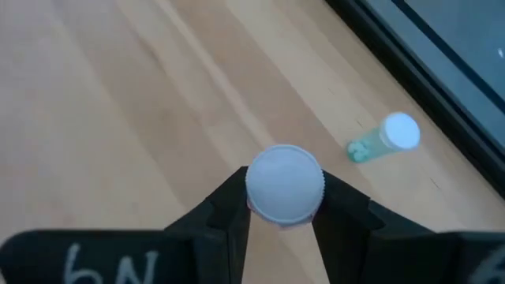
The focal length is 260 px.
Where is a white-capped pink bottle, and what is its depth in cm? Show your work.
Position in the image: (285, 188)
Endpoints: (248, 166), (320, 202)
Size in pixels = sqrt((320 - 248)^2 + (202 - 166)^2) = 80 px
Physical size ≈ 2.7 cm
Distance from the camera = focal length * physical size / size in pixels = 260 * 2.7 / 80 = 8.8 cm
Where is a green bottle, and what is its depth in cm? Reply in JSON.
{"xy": [385, 136], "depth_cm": 18.0}
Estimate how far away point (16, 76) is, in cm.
21.5
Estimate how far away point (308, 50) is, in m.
0.267
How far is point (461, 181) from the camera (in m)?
0.244
